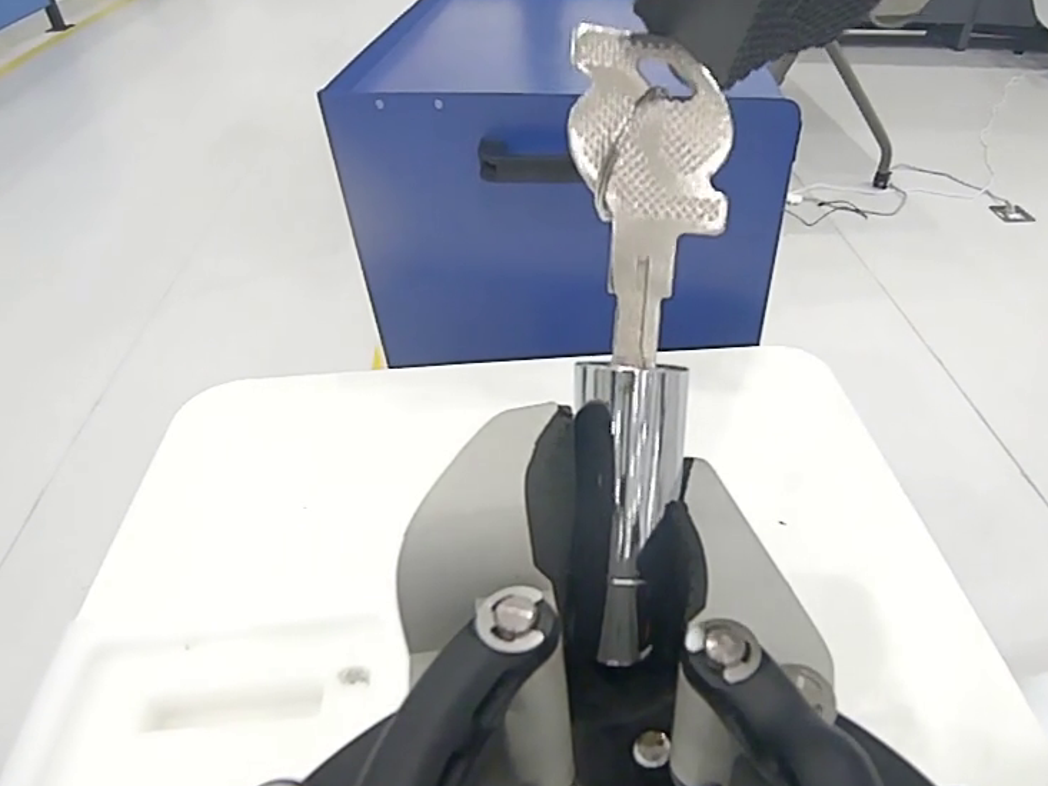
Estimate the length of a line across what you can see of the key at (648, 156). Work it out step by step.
Actual size ~ 5.1 cm
Edges: (636, 366), (656, 37)
Size in pixels = sqrt((656 - 636)**2 + (366 - 37)**2) = 330 px
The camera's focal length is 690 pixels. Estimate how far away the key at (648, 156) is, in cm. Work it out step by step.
Distance from the camera = focal length * actual size / size in pixels = 690 * 5.1 / 330 = 10.7 cm
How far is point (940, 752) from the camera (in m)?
0.390
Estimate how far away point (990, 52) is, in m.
3.935
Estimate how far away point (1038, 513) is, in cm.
138.4
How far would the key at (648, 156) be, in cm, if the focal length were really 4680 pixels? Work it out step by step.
Distance from the camera = focal length * actual size / size in pixels = 4680 * 5.1 / 330 = 72.3 cm
